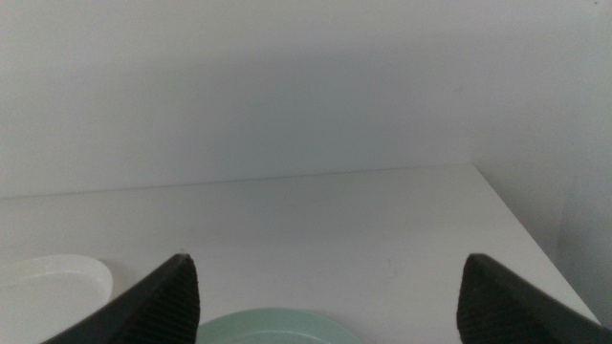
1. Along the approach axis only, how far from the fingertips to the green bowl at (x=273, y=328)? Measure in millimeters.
190 millimeters
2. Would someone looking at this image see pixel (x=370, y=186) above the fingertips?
yes
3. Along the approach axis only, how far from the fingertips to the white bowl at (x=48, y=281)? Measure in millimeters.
287 millimeters
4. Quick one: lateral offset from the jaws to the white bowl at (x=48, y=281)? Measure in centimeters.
27.8 centimeters to the left
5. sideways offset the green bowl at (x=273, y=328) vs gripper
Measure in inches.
1.3 inches to the left
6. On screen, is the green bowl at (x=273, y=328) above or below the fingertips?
below
